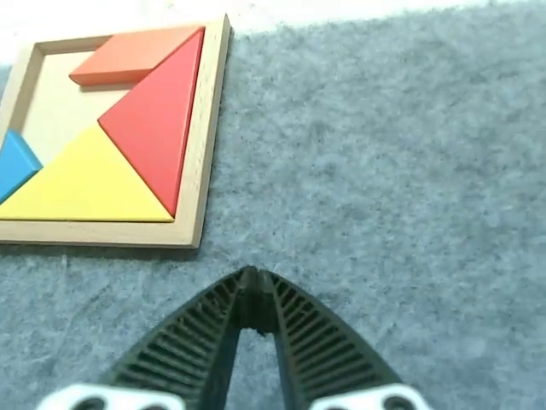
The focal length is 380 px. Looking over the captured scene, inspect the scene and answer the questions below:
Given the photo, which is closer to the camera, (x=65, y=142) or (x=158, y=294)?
(x=158, y=294)

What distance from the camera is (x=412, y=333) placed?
0.455 ft

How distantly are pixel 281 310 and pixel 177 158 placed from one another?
0.306 ft

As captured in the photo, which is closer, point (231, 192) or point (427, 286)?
point (427, 286)

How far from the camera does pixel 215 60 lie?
0.600 ft

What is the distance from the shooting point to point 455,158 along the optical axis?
0.15 m

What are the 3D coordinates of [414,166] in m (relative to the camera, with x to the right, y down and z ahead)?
(0.054, -0.016, 0.158)

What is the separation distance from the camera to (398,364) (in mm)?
137

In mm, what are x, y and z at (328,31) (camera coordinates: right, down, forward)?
(22, -84, 187)

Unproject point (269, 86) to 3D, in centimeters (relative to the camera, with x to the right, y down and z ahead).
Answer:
(-0.7, -5.7, 18.4)

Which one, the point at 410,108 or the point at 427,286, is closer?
the point at 427,286

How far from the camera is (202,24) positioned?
19.1cm

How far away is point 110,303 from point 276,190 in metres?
0.09

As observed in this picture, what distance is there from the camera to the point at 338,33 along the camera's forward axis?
0.609 ft

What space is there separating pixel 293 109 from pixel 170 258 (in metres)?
0.09

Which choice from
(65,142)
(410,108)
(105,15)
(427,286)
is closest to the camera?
(427,286)

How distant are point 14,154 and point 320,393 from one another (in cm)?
18.9

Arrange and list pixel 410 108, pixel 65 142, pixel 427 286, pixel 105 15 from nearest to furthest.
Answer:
pixel 427 286 → pixel 410 108 → pixel 65 142 → pixel 105 15

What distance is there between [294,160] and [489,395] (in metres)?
0.11

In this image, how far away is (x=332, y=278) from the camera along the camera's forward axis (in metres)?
0.15

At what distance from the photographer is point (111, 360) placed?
0.518 ft

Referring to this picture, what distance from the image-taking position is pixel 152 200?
166 mm

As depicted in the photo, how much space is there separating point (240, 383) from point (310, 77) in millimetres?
135
